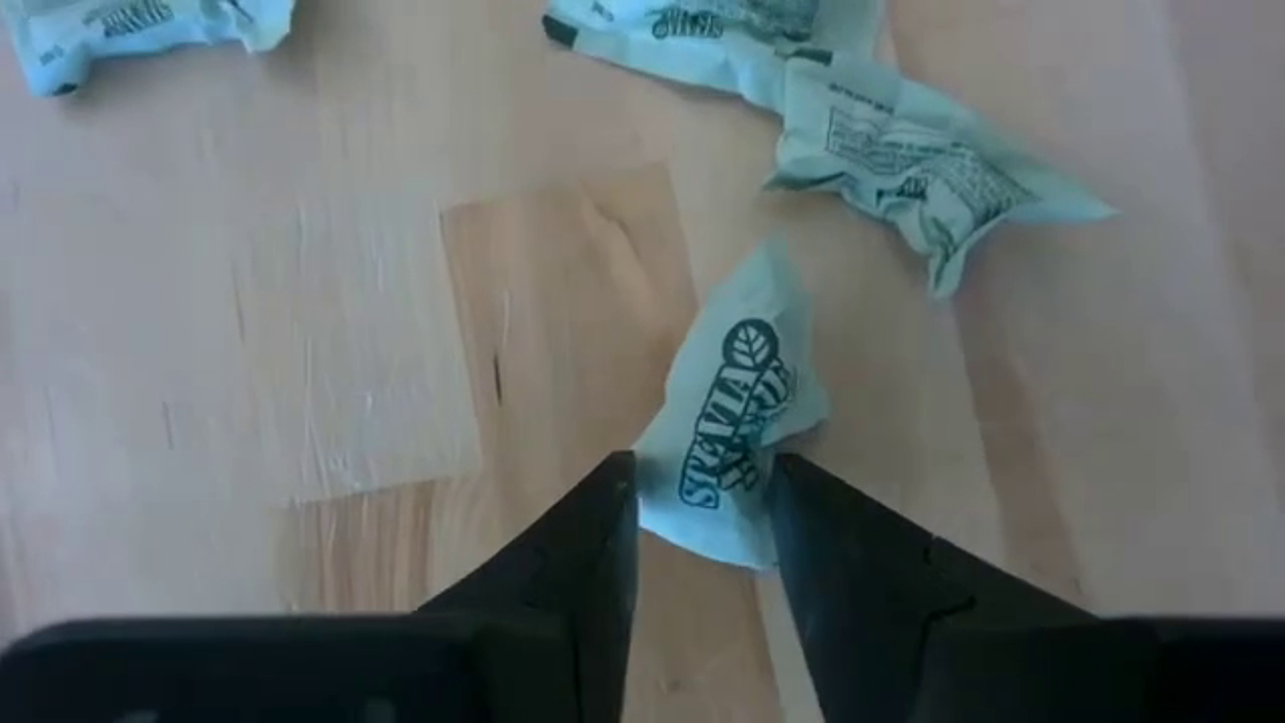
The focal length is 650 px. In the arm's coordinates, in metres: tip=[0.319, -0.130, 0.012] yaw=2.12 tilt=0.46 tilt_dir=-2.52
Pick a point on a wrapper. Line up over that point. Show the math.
Wrapper: at (735, 426)
Where the gripper would land: (708, 480)
Gap right in the picture ~ 0.004 m
Gap up in the picture ~ 0.009 m
Picture right, in the arm's axes = (cos(yaw), sin(yaw)) = (cos(2.12), sin(2.12)) = (-0.522, 0.853)
Picture up, in the arm's axes = (-sin(yaw), cos(yaw)) = (-0.853, -0.522)
Move = gap right * picture right + gap up * picture up = 0.004 * (-0.522, 0.853) + 0.009 * (-0.853, -0.522) = (-0.010, -0.001) m
Target = tip + move = (0.319, -0.130) + (-0.010, -0.001) = (0.309, -0.131) m
Length of the move = sqrt((-0.010)**2 + (-0.001)**2) = 0.010 m
Lined up before the move (within 0.02 m)? 0.010 < 0.02, so yes
